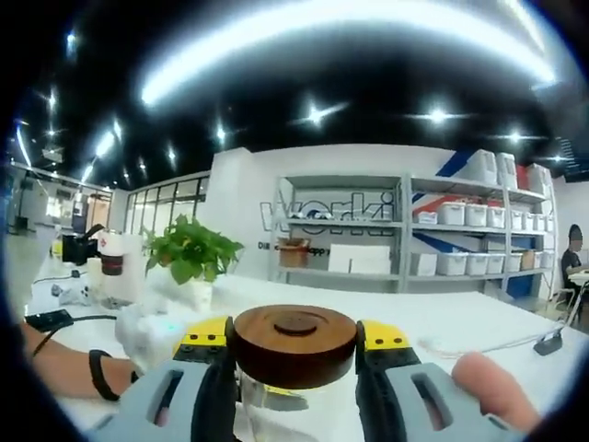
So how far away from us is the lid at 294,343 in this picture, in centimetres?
8.1 cm

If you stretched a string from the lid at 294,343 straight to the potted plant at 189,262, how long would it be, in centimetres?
60.0 cm

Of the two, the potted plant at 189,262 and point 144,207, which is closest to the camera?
The potted plant at 189,262

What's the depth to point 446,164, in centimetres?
235.6 cm

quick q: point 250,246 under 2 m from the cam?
No

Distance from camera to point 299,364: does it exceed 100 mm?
No

